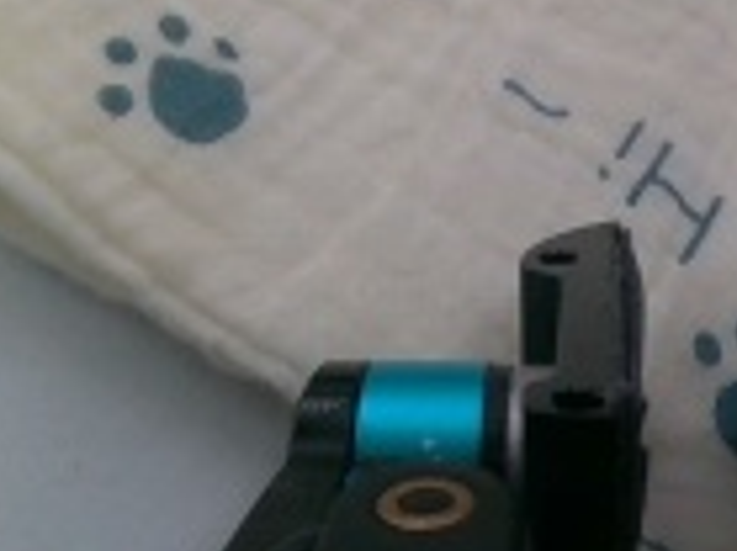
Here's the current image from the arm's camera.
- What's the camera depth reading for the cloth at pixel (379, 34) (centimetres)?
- 13.1 cm.
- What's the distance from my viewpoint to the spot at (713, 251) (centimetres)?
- 12.3 cm.
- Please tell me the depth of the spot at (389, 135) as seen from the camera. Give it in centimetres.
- 12.6 cm.
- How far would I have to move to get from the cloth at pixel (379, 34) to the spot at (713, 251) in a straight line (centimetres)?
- 4.4 cm.
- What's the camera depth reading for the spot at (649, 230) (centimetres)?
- 12.4 cm.
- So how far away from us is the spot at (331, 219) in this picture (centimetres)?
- 12.0 cm.
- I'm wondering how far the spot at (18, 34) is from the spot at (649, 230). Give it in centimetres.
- 6.6 cm.
